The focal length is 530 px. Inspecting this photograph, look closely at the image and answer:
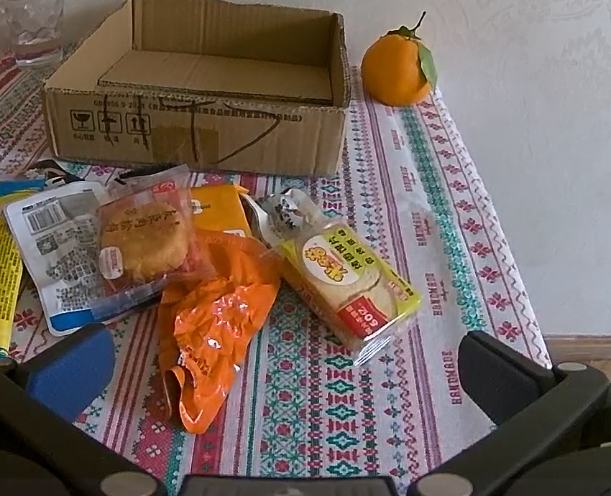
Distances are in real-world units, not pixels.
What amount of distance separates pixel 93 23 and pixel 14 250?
415mm

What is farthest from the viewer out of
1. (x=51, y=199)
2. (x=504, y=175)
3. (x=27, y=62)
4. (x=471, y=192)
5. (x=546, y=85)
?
(x=504, y=175)

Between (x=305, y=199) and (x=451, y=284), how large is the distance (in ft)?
0.415

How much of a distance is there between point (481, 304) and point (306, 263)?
5.14 inches

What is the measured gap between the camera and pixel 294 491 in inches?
2.31

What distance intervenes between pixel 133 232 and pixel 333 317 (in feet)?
0.429

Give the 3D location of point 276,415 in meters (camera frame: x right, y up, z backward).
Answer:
(-0.015, -0.090, -0.278)

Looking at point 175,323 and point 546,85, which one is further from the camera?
point 546,85

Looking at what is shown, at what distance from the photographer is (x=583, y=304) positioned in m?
0.943

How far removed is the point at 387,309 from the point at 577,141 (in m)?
0.565

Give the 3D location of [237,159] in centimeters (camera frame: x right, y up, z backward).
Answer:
(-5.5, 7.1, -42.6)

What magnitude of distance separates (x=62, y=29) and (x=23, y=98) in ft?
0.529

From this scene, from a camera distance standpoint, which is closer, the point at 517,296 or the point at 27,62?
the point at 517,296

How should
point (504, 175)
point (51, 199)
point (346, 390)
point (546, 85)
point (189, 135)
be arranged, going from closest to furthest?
point (346, 390)
point (51, 199)
point (189, 135)
point (546, 85)
point (504, 175)

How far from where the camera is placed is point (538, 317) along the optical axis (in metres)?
0.961

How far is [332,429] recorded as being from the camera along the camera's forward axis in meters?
0.276

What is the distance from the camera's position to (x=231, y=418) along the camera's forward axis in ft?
0.897

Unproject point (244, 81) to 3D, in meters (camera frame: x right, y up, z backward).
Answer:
(-0.067, 0.183, -0.569)

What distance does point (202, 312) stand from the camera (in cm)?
29.2

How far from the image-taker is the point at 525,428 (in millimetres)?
71

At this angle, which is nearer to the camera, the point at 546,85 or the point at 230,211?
the point at 230,211

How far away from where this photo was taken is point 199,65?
588 millimetres

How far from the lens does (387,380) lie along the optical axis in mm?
305
